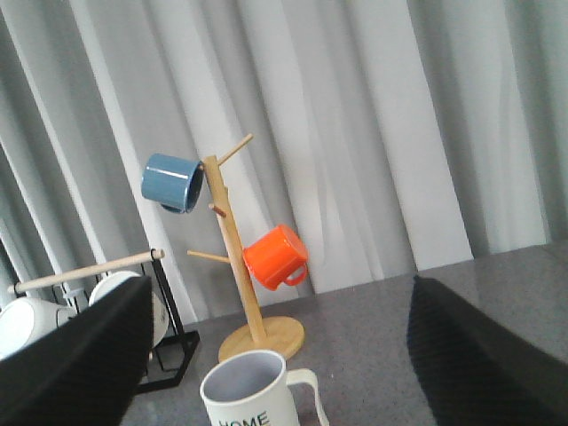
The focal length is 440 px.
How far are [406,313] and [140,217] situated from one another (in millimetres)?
472

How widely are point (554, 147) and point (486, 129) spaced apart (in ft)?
0.386

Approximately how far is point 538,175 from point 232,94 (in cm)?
51.3

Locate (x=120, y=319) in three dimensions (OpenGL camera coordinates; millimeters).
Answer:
(-34, -25, -93)

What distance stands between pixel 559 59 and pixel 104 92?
698 millimetres

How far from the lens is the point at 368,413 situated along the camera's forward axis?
0.461 metres

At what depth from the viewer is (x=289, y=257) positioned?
1.997ft

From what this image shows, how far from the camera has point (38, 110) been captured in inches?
29.64

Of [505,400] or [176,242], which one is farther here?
[176,242]

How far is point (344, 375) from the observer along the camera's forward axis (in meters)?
0.531

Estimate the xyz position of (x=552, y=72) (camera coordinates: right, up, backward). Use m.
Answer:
(0.408, 0.196, -0.663)

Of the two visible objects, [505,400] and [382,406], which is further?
[382,406]

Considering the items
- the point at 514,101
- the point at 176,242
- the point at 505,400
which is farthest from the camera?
the point at 176,242

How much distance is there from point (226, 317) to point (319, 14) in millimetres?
528

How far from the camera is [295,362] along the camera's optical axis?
23.14 inches

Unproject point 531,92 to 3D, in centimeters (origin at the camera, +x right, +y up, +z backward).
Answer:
(38.4, 16.9, -67.8)

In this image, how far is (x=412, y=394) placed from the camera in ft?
1.539

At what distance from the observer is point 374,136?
28.54 inches

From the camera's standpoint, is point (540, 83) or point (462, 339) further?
point (540, 83)

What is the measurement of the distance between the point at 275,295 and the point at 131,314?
0.705 m

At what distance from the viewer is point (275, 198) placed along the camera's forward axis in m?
0.771

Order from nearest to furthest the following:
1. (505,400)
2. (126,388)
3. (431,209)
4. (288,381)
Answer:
(505,400) < (126,388) < (288,381) < (431,209)

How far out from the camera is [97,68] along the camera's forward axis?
69.8 centimetres
